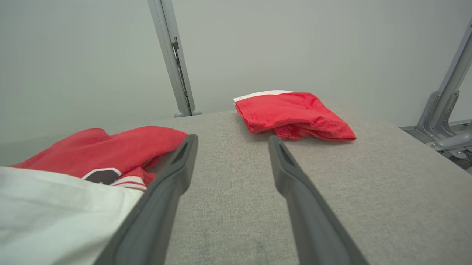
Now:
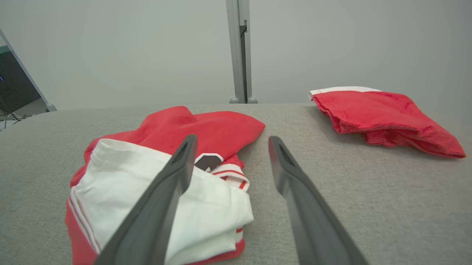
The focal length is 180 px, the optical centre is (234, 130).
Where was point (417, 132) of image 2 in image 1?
[310, 123]
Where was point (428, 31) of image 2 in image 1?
[335, 37]
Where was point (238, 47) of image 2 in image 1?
[173, 63]
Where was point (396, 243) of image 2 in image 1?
[290, 224]
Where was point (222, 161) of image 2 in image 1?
[120, 174]
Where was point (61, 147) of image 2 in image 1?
out of view
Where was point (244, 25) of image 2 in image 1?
[175, 42]
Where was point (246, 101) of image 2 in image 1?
[191, 114]
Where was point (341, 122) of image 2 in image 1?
[249, 123]
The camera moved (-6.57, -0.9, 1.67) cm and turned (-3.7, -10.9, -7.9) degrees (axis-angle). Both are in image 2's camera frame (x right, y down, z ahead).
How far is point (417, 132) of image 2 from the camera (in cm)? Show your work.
Same point in image 1: (310, 123)
Lens distortion: too large to triangulate
Depth by eye ≈ 20.1 cm
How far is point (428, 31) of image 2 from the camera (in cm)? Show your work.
Same point in image 1: (335, 37)
Lens distortion: too large to triangulate
Depth by eye ≈ 46.7 cm
